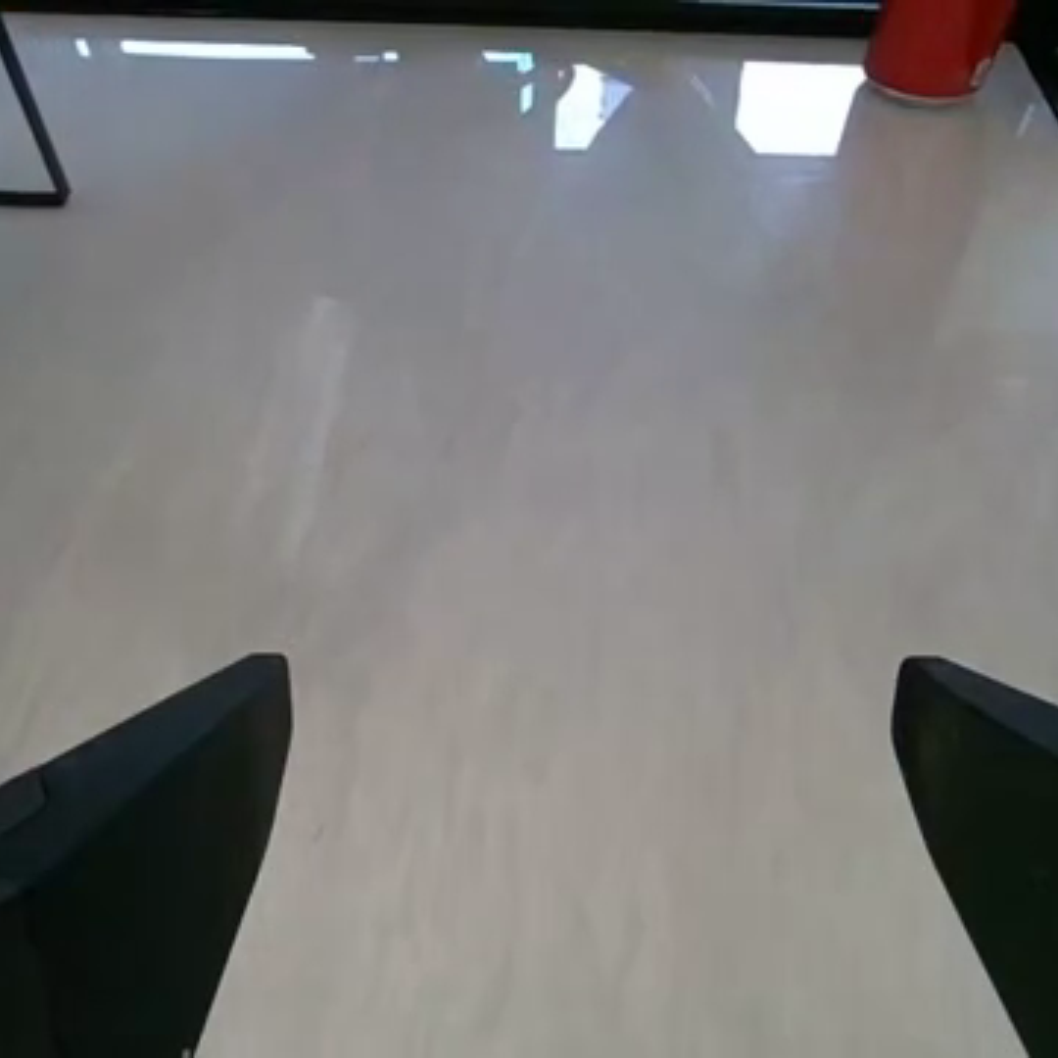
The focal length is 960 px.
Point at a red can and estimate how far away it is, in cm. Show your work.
Location: (944, 45)
Edges: (868, 51), (994, 51)
Size in pixels = 994 - 868 = 126 px
Physical size ≈ 6.5 cm
Distance from the camera = focal length · physical size / size in pixels = 960 · 6.5 / 126 = 49.5 cm
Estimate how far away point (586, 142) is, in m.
0.506
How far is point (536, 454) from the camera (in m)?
0.364
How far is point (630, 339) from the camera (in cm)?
40.6
